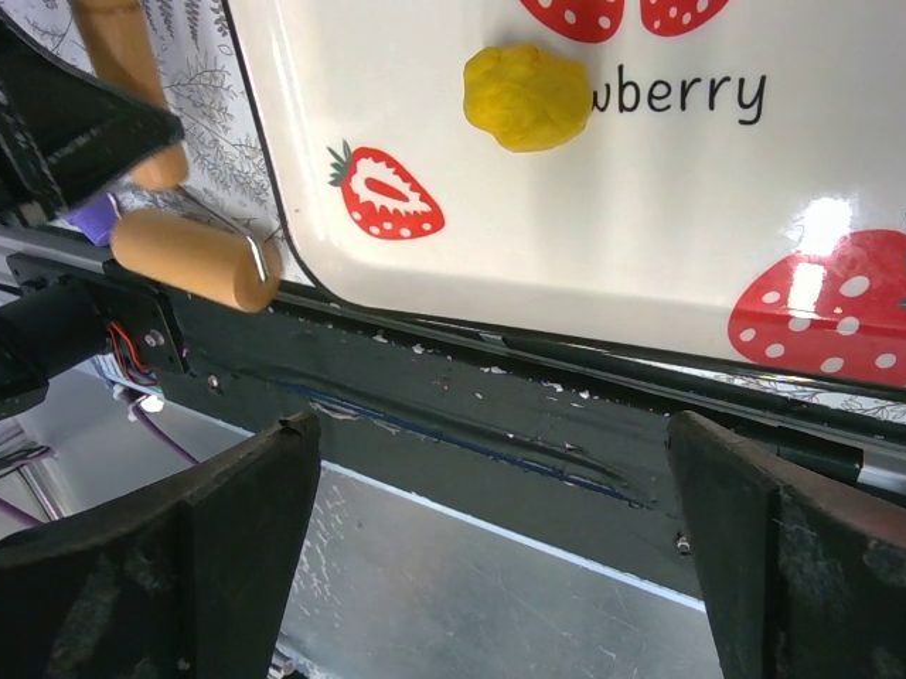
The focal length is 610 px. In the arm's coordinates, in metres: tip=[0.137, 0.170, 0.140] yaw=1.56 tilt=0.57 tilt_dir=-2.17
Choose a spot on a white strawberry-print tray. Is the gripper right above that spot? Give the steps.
White strawberry-print tray: at (801, 215)
Going straight down, the gripper lands at: (651, 234)
Error right in the image ~ 0.053 m
Error up in the image ~ 0.018 m
Image right, in the arm's axes = (cos(yaw), sin(yaw)) = (cos(1.56), sin(1.56)) = (0.011, 1.000)
Image up, in the arm's axes = (-sin(yaw), cos(yaw)) = (-1.000, 0.011)
Move = error right * image right + error up * image up = 0.053 * (0.011, 1.000) + 0.018 * (-1.000, 0.011) = (-0.017, 0.053) m
Goal = tip + move = (0.137, 0.170) + (-0.017, 0.053) = (0.120, 0.223) m
Length of the move = sqrt((-0.017)**2 + 0.053**2) = 0.056 m
Lined up (within 0.02 m)? 0.056 >= 0.02, so no
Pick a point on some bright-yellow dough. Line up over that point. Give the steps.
Bright-yellow dough: at (527, 102)
Going straight down, the gripper lands at: (651, 234)
Error right in the image ~ -0.044 m
Error up in the image ~ 0.053 m
Image right, in the arm's axes = (cos(yaw), sin(yaw)) = (cos(1.56), sin(1.56)) = (0.011, 1.000)
Image up, in the arm's axes = (-sin(yaw), cos(yaw)) = (-1.000, 0.011)
Move = error right * image right + error up * image up = -0.044 * (0.011, 1.000) + 0.053 * (-1.000, 0.011) = (-0.053, -0.043) m
Goal = tip + move = (0.137, 0.170) + (-0.053, -0.043) = (0.084, 0.127) m
Length of the move = sqrt((-0.053)**2 + (-0.043)**2) = 0.068 m
Lined up before moving (within 0.02 m)? 0.068 >= 0.02, so no
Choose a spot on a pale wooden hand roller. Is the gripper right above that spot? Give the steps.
Pale wooden hand roller: at (176, 251)
Going straight down, the gripper lands at: (651, 234)
Error right in the image ~ -0.249 m
Error up in the image ~ -0.039 m
Image right, in the arm's axes = (cos(yaw), sin(yaw)) = (cos(1.56), sin(1.56)) = (0.011, 1.000)
Image up, in the arm's axes = (-sin(yaw), cos(yaw)) = (-1.000, 0.011)
Move = error right * image right + error up * image up = -0.249 * (0.011, 1.000) + (-0.039) * (-1.000, 0.011) = (0.036, -0.249) m
Goal = tip + move = (0.137, 0.170) + (0.036, -0.249) = (0.173, -0.079) m
Length of the move = sqrt(0.036**2 + (-0.249)**2) = 0.252 m
Lined up (within 0.02 m)? 0.252 >= 0.02, so no
